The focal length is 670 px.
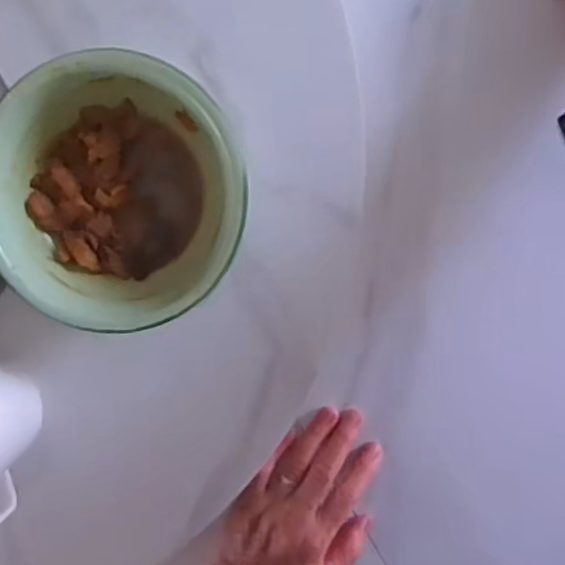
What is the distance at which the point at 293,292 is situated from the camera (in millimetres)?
482

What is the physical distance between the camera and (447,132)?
488mm

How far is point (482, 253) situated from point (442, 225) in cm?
3.4

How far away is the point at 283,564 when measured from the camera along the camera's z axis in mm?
504

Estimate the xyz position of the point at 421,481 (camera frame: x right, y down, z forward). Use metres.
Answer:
(0.111, 0.163, 0.560)

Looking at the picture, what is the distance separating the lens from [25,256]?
0.437m

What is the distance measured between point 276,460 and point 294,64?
0.298 m

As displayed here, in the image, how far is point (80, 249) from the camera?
459 mm

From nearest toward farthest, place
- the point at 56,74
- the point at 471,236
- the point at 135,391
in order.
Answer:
the point at 56,74
the point at 471,236
the point at 135,391

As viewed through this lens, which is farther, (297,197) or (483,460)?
(483,460)

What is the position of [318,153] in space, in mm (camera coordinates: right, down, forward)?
(23, -90, 469)

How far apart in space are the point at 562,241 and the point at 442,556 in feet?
0.927

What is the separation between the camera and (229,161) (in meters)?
0.416

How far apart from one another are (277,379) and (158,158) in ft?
0.591

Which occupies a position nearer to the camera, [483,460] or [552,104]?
[552,104]

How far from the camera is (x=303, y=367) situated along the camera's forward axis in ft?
1.602

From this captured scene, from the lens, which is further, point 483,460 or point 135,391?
point 135,391

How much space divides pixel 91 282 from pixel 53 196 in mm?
66

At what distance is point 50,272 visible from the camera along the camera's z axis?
448mm

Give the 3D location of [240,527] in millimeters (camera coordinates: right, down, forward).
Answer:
(-35, 193, 524)

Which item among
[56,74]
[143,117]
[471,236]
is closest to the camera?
[56,74]

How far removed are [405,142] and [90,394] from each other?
339 mm

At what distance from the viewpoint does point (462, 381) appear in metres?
0.523
